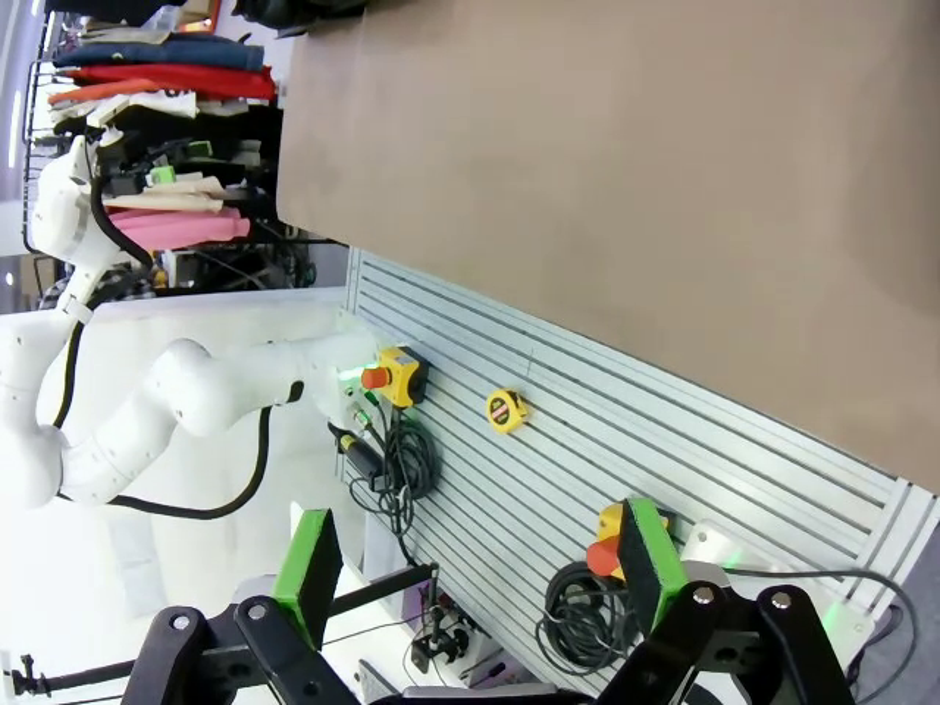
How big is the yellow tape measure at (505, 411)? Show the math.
Actual size: about 6.0 cm
Edge pixels: (495, 391), (515, 429)
Size in the image = sqrt((515 - 495)^2 + (429 - 391)^2) = 43 px
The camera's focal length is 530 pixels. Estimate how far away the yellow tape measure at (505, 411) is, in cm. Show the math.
Depth = focal length * actual size / size in the image = 530 * 6.0 / 43 = 74.0 cm
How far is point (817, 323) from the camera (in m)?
0.311
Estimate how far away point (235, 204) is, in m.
1.810
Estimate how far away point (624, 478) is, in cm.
61.7
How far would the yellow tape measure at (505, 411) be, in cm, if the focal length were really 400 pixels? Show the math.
Depth = focal length * actual size / size in the image = 400 * 6.0 / 43 = 55.8 cm
